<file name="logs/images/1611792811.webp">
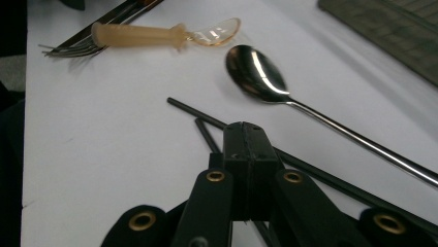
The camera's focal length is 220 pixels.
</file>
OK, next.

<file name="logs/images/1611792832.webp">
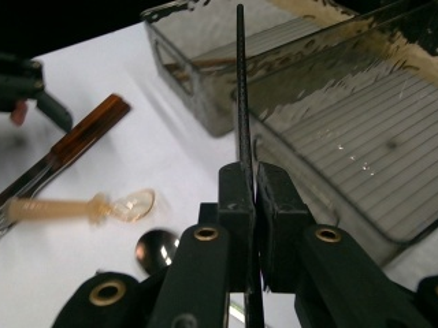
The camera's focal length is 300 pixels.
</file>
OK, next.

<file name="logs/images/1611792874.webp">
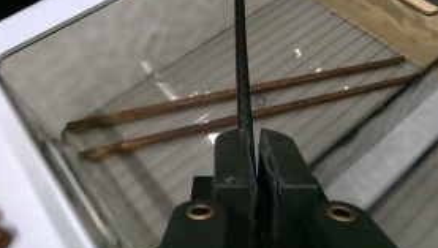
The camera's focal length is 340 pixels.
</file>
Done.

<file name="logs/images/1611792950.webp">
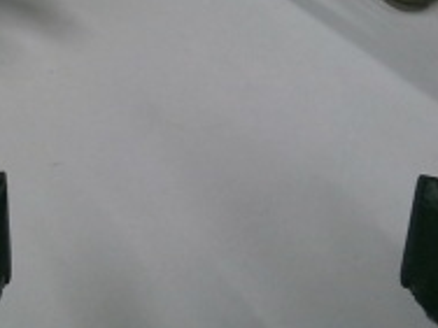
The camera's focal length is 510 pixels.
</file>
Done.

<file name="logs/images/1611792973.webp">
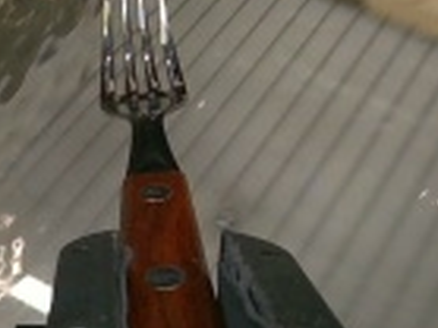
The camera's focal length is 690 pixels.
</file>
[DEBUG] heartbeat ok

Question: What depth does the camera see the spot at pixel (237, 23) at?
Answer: Approx. 0.286 m

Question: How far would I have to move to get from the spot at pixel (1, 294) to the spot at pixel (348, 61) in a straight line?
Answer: Approx. 0.158 m

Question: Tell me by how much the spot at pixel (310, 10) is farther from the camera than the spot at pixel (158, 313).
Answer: Approx. 0.198 m

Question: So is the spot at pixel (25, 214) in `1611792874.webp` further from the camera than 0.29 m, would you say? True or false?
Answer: False

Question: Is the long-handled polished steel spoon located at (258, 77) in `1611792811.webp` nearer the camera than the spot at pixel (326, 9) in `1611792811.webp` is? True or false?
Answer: True

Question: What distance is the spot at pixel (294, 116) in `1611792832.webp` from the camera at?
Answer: Approx. 0.294 m

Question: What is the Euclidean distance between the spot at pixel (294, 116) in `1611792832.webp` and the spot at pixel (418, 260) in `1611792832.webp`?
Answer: Approx. 0.158 m

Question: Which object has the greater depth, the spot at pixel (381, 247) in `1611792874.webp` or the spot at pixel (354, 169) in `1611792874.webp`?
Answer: The spot at pixel (354, 169) in `1611792874.webp`

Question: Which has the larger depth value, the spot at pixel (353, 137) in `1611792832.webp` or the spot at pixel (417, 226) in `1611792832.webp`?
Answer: The spot at pixel (353, 137) in `1611792832.webp`

